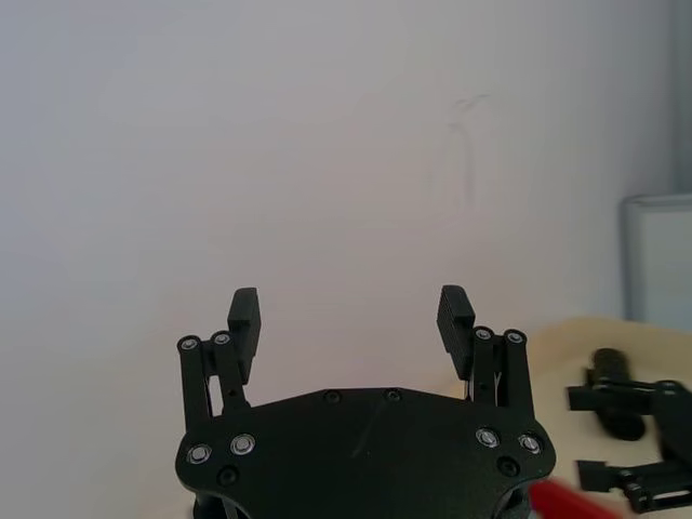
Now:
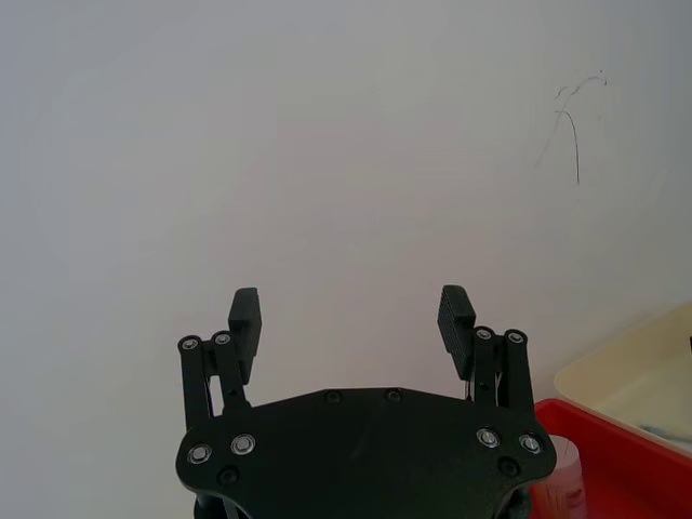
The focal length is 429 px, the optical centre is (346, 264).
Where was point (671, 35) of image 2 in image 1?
[559, 64]
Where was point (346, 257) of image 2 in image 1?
[222, 267]
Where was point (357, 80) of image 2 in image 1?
[242, 62]
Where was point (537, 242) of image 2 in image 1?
[434, 257]
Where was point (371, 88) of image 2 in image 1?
[258, 73]
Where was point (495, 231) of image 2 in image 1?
[392, 244]
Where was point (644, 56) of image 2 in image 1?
[537, 80]
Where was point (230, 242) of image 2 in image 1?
[68, 244]
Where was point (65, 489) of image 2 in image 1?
out of view
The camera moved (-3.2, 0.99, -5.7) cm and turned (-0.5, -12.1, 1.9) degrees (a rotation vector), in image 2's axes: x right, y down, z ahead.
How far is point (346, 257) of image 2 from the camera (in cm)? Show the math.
In image 1: (222, 267)
Lens distortion: small
Without the rotation = (222, 267) rotated by (0.5, 12.1, -1.9) degrees = (316, 266)
Shift in x = 316 - 346 = -30 px
Pixels from centre = 316 - 346 = -30 px
Depth = (focal length * move right - pixels from centre * move ahead) / shift = (429 * (-3.2) - (-30) * (-5.7)) / (-30) = (-1372.8 - 171) / (-30) = -1543.8 / (-30) = 51.5 cm
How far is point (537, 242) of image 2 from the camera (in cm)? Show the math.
In image 1: (434, 257)
Lens distortion: small
Without the rotation = (434, 257) rotated by (0.5, 12.1, -1.9) degrees = (534, 248)
Shift in y = 248 - 242 = 6 px, too small to triangulate
Estimated depth: about 59.6 cm
